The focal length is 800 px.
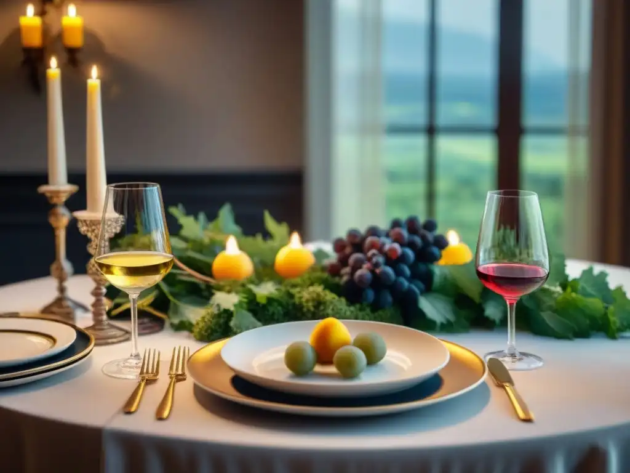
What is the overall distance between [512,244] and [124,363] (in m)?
0.58

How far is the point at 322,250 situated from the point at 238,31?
2123 millimetres

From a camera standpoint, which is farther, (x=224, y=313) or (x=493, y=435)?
(x=224, y=313)

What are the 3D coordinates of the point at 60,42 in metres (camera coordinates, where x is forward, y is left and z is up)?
(3.47, 1.10, 0.84)

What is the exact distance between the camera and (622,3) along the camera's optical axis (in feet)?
11.3

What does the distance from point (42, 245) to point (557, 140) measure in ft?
7.89

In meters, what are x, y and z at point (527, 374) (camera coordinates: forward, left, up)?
(1.12, -0.30, -0.19)

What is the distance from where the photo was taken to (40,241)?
143 inches

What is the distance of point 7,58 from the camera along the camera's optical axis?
11.4 feet

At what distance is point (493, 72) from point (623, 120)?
0.61 metres

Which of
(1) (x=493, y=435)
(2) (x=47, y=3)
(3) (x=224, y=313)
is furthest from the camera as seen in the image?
(2) (x=47, y=3)

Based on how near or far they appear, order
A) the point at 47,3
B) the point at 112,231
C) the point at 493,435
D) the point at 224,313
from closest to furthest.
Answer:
the point at 493,435 < the point at 112,231 < the point at 224,313 < the point at 47,3

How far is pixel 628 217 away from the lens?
3578mm

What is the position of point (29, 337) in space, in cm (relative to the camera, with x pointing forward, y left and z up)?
(122, 43, -15)

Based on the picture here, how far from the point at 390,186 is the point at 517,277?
2.65m

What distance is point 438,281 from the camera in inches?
55.9

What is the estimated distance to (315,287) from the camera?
53.6 inches

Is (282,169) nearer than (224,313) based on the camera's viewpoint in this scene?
No

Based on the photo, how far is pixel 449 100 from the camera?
3.72m

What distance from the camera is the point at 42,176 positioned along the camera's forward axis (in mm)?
3570

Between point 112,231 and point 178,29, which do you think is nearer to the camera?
point 112,231

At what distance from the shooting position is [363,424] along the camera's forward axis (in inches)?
36.1

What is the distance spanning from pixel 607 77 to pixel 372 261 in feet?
8.42
